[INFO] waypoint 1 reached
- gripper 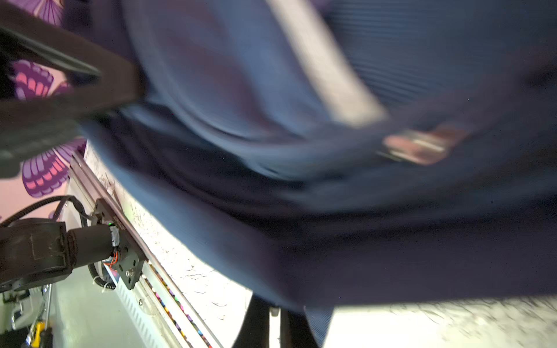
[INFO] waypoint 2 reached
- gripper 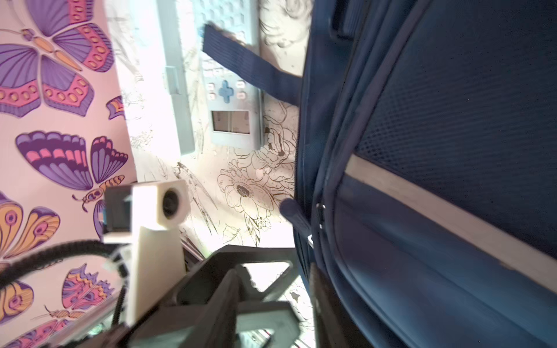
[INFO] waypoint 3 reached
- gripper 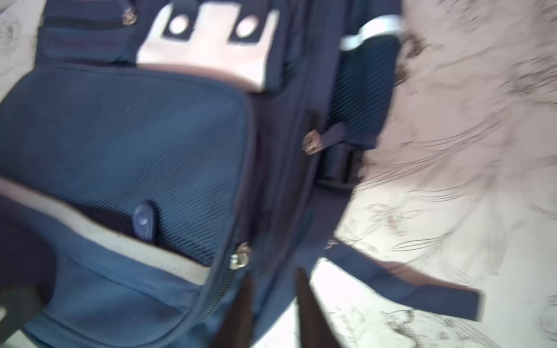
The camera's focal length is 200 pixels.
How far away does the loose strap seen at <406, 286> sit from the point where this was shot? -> about 187 mm
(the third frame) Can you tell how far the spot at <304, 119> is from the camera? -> about 123 mm
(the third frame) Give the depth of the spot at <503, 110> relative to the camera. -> about 176 mm
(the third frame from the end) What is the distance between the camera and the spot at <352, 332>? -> about 173 mm
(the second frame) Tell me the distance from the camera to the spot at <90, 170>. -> about 441 mm
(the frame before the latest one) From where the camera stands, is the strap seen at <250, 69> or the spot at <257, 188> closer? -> the strap seen at <250, 69>
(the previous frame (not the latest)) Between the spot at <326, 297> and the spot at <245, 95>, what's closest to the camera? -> the spot at <326, 297>
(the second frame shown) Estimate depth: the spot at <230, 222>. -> about 305 mm
